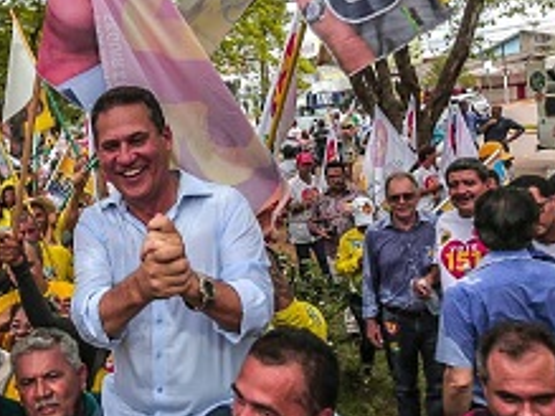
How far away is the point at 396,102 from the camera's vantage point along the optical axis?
36.1 ft

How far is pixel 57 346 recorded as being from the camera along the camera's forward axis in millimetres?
2732

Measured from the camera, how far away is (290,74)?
4581 millimetres

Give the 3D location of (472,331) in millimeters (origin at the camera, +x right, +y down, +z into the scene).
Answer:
(849, 559, 4046)

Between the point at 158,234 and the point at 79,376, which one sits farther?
the point at 79,376

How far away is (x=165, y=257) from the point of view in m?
2.02

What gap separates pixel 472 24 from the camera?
10963mm

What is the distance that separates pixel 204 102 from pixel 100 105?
86cm

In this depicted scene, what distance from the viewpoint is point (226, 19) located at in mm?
4017

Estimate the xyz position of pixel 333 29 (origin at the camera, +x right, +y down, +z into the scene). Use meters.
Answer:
(0.22, -0.76, 3.68)

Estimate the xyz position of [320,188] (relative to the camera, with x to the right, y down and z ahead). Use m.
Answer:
(0.58, -0.29, 12.92)

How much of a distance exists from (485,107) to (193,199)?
23189mm

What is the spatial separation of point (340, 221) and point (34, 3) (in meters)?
11.0

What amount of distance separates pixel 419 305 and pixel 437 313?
0.14 meters

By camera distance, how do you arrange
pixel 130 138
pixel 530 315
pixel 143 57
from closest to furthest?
1. pixel 130 138
2. pixel 143 57
3. pixel 530 315

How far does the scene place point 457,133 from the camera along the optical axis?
341 inches

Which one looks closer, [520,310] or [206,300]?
[206,300]

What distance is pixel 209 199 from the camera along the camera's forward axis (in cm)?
259

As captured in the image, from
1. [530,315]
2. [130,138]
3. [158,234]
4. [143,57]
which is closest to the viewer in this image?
[158,234]

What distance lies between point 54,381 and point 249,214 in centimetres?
87

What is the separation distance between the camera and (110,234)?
2.56 metres

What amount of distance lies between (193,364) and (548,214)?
336 centimetres

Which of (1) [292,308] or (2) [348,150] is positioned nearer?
(1) [292,308]
